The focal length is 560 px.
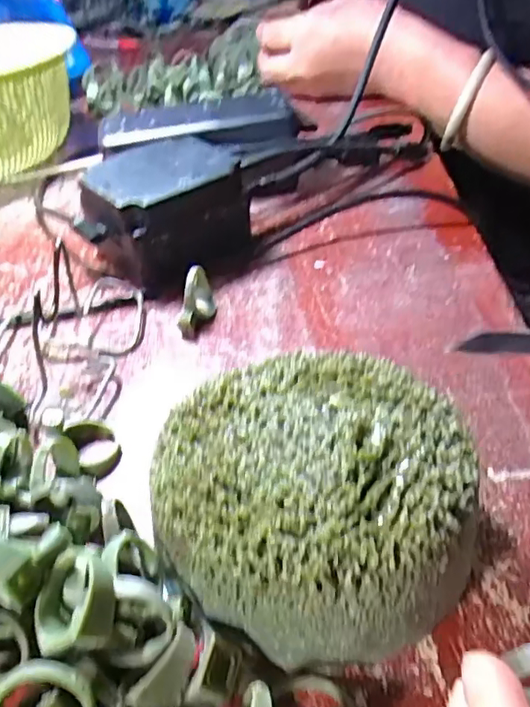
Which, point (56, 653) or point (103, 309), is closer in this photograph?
point (56, 653)

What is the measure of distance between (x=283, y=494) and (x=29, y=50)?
1.689 feet

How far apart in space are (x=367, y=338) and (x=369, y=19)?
1.187 ft

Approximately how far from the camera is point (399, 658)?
15.8cm

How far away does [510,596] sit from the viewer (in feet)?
0.57

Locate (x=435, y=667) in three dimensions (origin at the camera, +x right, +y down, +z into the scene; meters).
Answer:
(0.052, 0.094, 0.155)

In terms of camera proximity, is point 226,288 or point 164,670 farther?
point 226,288

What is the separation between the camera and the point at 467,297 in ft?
1.02

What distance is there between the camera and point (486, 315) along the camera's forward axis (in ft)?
0.98

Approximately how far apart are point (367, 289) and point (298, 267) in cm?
4.6

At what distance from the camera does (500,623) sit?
0.17 m

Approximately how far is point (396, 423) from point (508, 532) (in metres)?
0.06

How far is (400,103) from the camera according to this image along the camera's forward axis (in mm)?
536

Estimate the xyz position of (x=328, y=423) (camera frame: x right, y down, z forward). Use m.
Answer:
(0.020, 0.023, 0.178)

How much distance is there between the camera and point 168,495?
164 mm

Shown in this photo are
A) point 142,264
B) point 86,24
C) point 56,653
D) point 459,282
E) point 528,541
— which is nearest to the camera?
point 56,653

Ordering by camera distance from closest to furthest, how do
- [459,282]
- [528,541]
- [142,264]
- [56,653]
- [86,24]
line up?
[56,653] < [528,541] < [459,282] < [142,264] < [86,24]

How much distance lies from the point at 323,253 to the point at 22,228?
22.0 centimetres

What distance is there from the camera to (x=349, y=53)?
0.54m

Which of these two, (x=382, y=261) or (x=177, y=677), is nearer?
(x=177, y=677)

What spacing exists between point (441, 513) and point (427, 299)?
182 millimetres

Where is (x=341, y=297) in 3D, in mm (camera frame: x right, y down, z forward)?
(41, -27, 323)

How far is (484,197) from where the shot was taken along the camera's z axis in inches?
23.42
